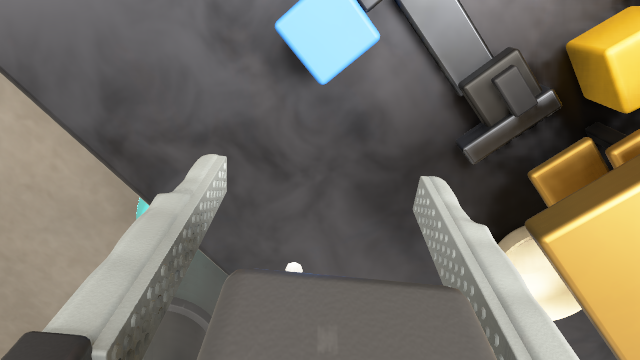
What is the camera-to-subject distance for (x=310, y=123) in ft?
1.060

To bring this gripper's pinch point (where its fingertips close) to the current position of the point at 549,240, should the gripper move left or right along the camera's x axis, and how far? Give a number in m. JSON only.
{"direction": "right", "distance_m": 0.097}

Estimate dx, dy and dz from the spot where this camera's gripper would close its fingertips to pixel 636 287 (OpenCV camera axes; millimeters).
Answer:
(142, 47, 9)

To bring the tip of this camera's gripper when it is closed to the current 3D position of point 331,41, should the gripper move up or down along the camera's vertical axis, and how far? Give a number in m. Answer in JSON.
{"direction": "up", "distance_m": 0.089}

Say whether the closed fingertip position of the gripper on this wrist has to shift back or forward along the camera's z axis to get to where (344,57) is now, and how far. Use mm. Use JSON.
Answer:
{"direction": "forward", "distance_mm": 84}

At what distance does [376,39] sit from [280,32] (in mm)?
61

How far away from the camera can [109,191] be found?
1234 mm

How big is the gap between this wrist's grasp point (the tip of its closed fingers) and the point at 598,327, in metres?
0.152

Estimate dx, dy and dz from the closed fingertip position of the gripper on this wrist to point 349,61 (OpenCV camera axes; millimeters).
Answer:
(18, -78, 85)

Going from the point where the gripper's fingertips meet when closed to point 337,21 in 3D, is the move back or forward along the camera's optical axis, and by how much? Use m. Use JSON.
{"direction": "forward", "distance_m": 0.075}

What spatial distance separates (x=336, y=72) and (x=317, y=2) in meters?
0.043

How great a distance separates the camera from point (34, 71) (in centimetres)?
30.8

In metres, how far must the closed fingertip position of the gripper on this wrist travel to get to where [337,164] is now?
0.171

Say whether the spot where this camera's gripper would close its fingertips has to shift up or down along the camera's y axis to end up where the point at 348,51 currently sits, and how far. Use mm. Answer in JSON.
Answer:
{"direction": "up", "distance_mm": 83}

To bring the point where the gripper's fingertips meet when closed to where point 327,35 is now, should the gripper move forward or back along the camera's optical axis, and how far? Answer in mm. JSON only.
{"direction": "forward", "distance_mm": 78}

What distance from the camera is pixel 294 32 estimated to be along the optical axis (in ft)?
0.809

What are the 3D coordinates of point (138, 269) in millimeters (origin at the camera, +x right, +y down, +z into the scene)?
(-43, 21, 94)

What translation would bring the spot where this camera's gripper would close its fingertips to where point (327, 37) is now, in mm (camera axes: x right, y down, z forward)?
(4, -91, 79)

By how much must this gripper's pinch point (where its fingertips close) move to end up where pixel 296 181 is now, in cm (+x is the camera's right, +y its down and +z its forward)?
(-2.2, 0.0, 17.7)

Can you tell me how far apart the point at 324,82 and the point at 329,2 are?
0.158ft
